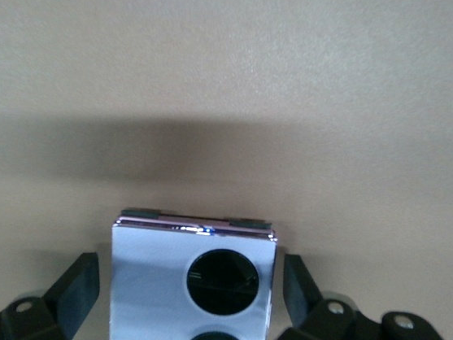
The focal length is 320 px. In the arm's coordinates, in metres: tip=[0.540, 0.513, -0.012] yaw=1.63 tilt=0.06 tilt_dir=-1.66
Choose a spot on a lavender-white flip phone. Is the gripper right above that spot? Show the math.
Lavender-white flip phone: pixel (157, 276)
Where the gripper would land: (194, 260)
Offset right in the image ≈ -0.013 m
Offset up in the image ≈ 0.005 m (measured in the arm's xy plane; from this camera angle, the point appears below the landing spot)
Image right, in the arm's axes = (cos(yaw), sin(yaw)) = (cos(1.63), sin(1.63)) = (-0.059, 0.998)
Image up, in the arm's axes = (-sin(yaw), cos(yaw)) = (-0.998, -0.059)
Move = offset right × image right + offset up × image up = -0.013 × (-0.059, 0.998) + 0.005 × (-0.998, -0.059) = (-0.004, -0.013) m
Target = tip + move = (0.540, 0.513) + (-0.004, -0.013) = (0.536, 0.500) m
Length of the move = √((-0.004)² + (-0.013)²) = 0.014 m
Lined up (within 0.02 m)? 0.014 < 0.02, so yes
